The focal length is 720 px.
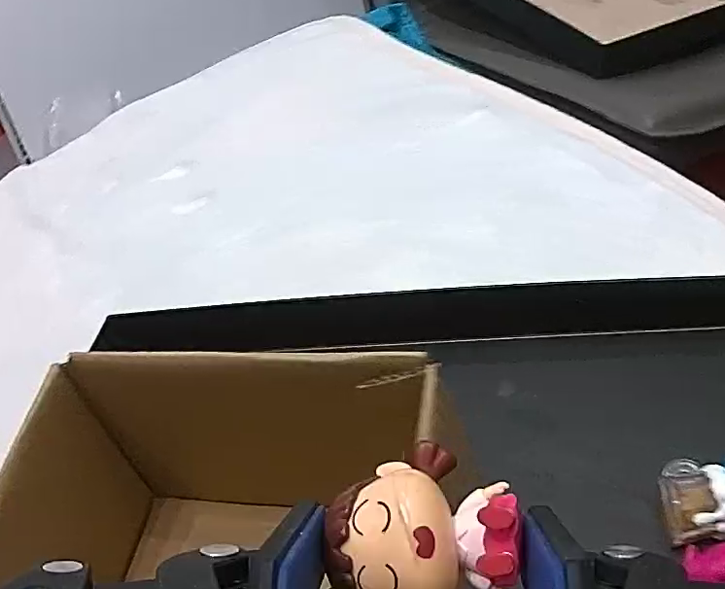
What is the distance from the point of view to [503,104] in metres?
0.51

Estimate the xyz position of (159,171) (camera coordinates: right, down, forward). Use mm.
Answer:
(-166, -101, 570)

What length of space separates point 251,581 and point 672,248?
1.091ft

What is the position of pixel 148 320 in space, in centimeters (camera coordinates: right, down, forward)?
(-11.5, 1.3, 37.6)

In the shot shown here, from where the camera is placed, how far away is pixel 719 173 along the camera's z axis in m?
0.61

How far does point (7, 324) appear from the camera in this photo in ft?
1.55

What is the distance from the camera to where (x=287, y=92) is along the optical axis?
61.2 cm

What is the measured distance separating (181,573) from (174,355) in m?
0.16

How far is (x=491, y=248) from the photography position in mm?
404

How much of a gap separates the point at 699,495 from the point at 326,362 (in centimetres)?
15.0

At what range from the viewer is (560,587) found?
93 mm

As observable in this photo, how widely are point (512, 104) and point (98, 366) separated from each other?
0.36 m

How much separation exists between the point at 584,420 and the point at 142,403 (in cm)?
18.5

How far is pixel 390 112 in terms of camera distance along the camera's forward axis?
0.54 metres

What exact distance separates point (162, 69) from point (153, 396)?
1430 mm

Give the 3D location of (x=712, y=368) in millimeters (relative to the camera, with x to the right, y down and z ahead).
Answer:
(160, 33, 303)

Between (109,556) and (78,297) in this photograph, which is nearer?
(109,556)

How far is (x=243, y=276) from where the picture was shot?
441mm

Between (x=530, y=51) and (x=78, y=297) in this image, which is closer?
(x=78, y=297)

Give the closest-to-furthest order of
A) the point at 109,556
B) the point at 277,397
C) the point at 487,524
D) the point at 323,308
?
the point at 487,524, the point at 277,397, the point at 109,556, the point at 323,308

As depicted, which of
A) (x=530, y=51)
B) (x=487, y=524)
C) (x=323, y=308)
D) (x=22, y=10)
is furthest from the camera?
(x=22, y=10)

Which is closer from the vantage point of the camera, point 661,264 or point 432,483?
point 432,483

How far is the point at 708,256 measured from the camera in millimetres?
355
